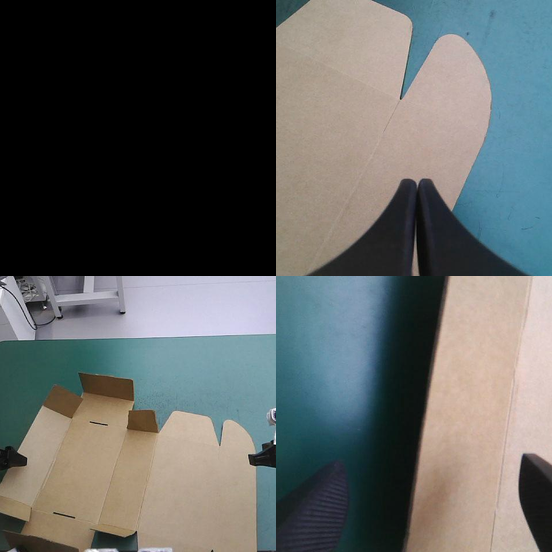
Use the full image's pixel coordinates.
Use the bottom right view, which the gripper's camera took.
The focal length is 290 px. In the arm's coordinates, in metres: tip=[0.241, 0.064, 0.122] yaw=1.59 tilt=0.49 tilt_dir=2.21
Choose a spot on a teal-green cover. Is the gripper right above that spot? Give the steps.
Teal-green cover: pixel (316, 381)
Spot straight below the gripper: (429, 475)
Offset right in the picture ~ -0.040 m
Offset up in the picture ~ 0.041 m
Picture right, in the arm's axes = (cos(yaw), sin(yaw)) = (cos(1.59), sin(1.59)) = (-0.019, 1.000)
Picture up, in the arm's axes = (-sin(yaw), cos(yaw)) = (-1.000, -0.019)
Move = offset right * picture right + offset up * picture up = -0.040 * (-0.019, 1.000) + 0.041 * (-1.000, -0.019) = (-0.040, -0.041) m
New position = tip + move = (0.241, 0.064) + (-0.040, -0.041) = (0.201, 0.023) m
Distance to move = sqrt((-0.040)**2 + (-0.041)**2) = 0.057 m
Lined up (within 0.02 m)? 0.057 >= 0.02, so no
